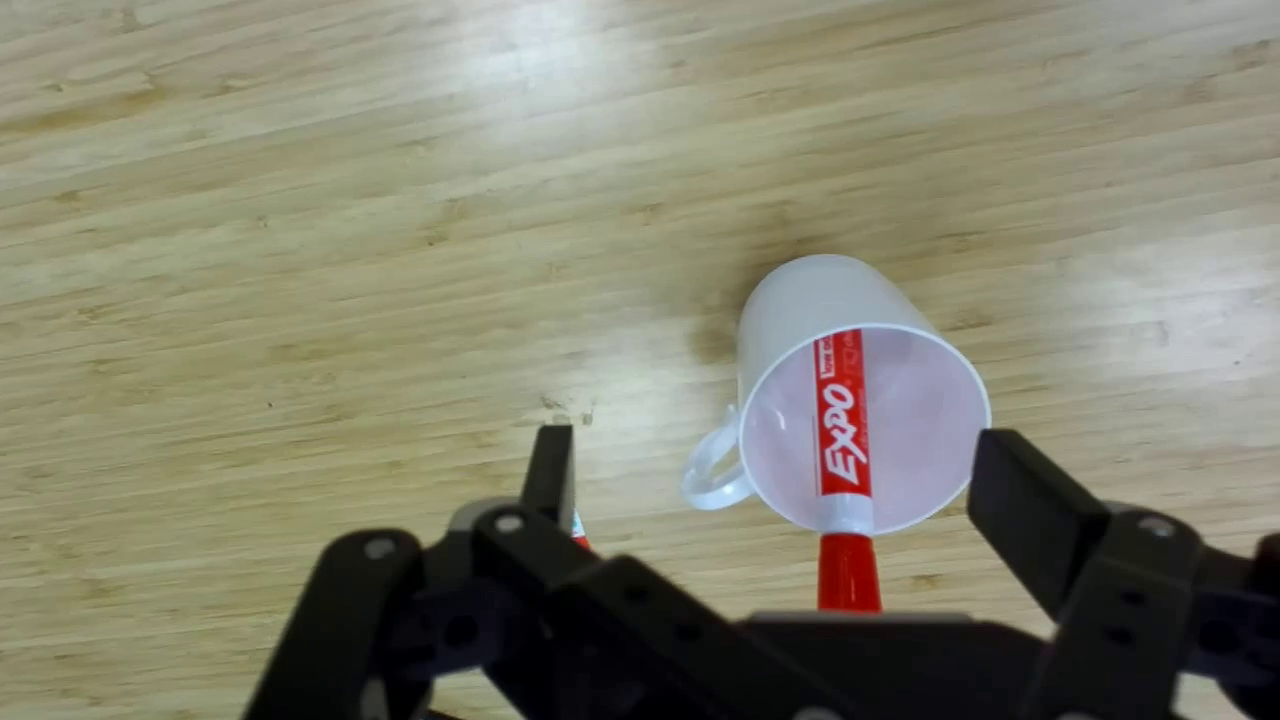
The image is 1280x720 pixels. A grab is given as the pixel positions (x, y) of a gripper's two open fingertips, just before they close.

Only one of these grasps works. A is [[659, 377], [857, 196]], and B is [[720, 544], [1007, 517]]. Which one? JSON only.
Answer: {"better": "B", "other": "slips"}

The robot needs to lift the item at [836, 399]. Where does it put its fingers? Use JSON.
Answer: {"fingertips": [[717, 447], [994, 360]]}

